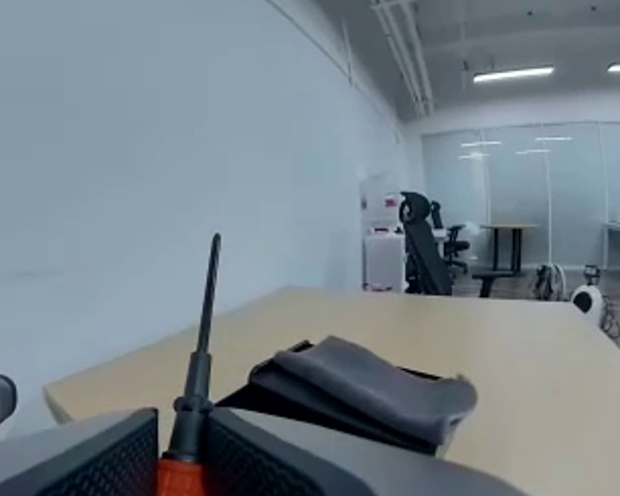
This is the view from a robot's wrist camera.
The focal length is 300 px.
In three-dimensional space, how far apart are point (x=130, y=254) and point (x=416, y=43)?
Just about 3483 mm.
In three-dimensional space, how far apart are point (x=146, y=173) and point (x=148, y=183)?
Just about 27 mm.
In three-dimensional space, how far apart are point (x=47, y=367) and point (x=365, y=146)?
Just about 2679 mm.
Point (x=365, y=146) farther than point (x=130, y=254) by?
Point (x=365, y=146) is 2039 mm farther back.
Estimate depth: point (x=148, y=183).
Its depth is about 671 mm.
